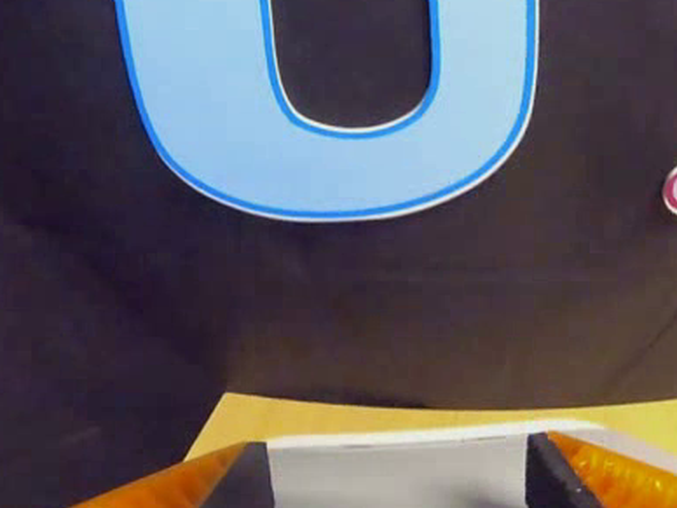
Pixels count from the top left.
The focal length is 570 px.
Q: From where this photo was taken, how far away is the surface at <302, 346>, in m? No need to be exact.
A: Close to 0.55 metres.
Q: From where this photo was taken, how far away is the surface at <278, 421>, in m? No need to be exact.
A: Close to 0.63 metres.
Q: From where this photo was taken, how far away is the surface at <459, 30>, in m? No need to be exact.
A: Close to 0.33 metres.
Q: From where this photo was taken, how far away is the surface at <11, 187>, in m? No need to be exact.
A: Close to 0.47 metres.
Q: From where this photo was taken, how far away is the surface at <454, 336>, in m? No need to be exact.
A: Close to 0.51 metres.
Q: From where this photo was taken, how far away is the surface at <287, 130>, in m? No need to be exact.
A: Close to 0.38 metres.
